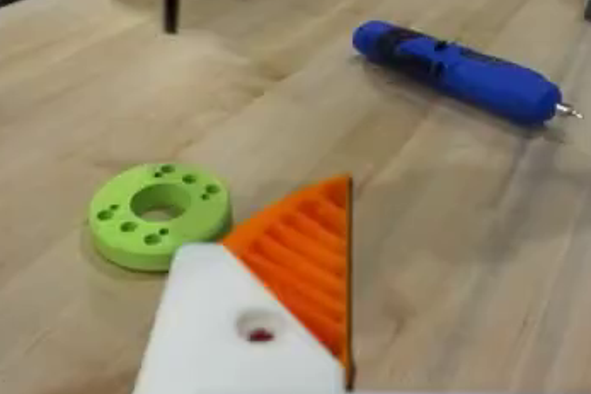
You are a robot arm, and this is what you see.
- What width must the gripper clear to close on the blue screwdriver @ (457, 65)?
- ~1.8 in.
